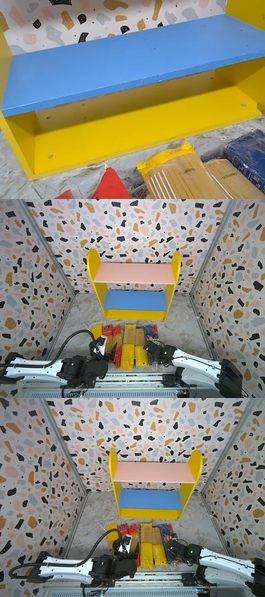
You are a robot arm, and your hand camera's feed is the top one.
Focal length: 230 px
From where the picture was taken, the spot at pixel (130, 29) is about 71.3 cm away.
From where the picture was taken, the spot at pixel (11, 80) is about 40.3 cm away.
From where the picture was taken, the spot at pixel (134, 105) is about 55.5 cm away.
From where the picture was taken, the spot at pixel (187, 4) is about 73.8 cm away.
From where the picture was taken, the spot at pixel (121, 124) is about 50.5 cm away.
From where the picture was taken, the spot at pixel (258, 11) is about 49.3 cm away.
